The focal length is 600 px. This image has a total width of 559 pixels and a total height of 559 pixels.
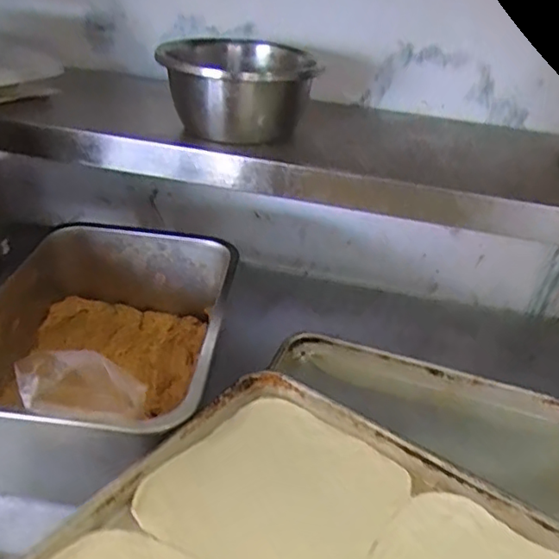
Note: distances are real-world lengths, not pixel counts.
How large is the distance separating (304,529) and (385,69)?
0.662 m

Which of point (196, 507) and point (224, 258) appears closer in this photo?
point (196, 507)

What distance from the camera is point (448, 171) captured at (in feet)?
2.256

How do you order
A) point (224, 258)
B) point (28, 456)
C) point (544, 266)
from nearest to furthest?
1. point (28, 456)
2. point (224, 258)
3. point (544, 266)

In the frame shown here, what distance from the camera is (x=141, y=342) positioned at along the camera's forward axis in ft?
2.640

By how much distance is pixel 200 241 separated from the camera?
802 mm

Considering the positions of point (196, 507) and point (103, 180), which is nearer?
point (196, 507)

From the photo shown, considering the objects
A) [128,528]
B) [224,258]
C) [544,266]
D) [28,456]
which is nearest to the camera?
[128,528]

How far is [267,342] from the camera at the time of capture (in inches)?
36.28

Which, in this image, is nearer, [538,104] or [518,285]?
[538,104]

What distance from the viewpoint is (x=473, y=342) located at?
0.953 metres

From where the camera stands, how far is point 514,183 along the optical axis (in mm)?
674

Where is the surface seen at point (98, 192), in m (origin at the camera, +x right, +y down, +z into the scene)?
(-0.328, -0.158, 1.083)

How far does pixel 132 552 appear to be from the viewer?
0.470 metres

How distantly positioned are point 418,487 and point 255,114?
1.449 feet

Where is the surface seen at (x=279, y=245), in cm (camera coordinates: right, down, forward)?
(0.1, -6.0, 104.9)

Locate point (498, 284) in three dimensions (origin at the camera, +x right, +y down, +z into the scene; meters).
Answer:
(0.368, 0.008, 1.004)

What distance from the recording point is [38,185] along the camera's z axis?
1.047 m

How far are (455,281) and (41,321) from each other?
2.161 ft

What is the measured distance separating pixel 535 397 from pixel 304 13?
29.28 inches

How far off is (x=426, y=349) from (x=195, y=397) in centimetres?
49.9

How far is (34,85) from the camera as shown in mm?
780

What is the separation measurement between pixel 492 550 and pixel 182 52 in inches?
25.30
